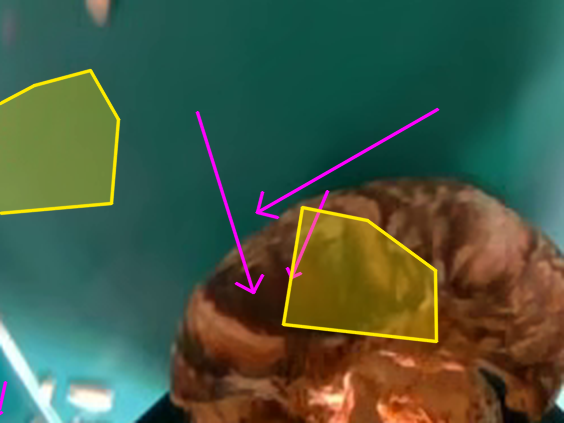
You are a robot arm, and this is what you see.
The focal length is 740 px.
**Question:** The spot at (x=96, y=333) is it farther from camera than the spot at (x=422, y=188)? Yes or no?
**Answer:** yes

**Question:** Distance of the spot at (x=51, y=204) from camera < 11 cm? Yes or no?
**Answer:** yes

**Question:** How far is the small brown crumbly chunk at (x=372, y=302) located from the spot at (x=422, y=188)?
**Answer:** around 1.2 cm

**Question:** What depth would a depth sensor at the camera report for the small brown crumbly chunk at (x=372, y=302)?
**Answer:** around 7.1 cm

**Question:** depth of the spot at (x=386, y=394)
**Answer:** around 7.3 cm

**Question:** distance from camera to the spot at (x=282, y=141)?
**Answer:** around 7.6 cm

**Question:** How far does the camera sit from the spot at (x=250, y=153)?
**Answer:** around 7.8 cm

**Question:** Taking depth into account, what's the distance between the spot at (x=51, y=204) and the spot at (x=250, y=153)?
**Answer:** around 2.4 cm

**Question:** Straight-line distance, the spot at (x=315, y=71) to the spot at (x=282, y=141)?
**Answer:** around 0.9 cm

